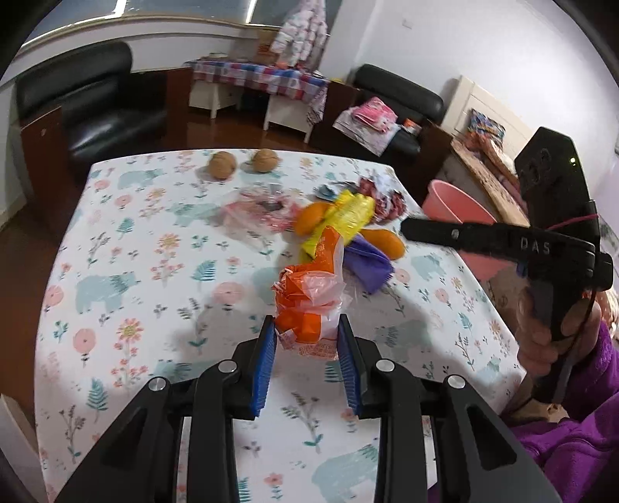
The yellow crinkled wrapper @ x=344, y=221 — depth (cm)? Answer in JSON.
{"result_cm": 21.6}

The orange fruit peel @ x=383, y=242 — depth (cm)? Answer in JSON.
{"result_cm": 25.1}

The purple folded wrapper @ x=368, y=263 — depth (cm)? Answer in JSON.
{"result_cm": 22.4}

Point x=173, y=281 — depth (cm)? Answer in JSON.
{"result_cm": 17.2}

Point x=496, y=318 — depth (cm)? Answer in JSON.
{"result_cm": 24.2}

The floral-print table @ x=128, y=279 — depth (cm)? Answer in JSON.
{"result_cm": 15.9}

